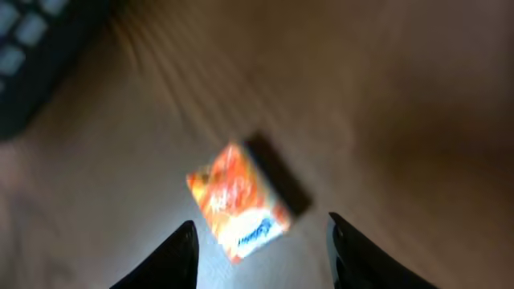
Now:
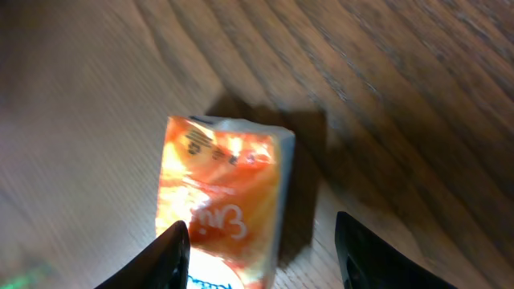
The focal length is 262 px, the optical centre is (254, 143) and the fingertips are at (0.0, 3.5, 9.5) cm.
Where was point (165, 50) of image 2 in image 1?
[185, 116]
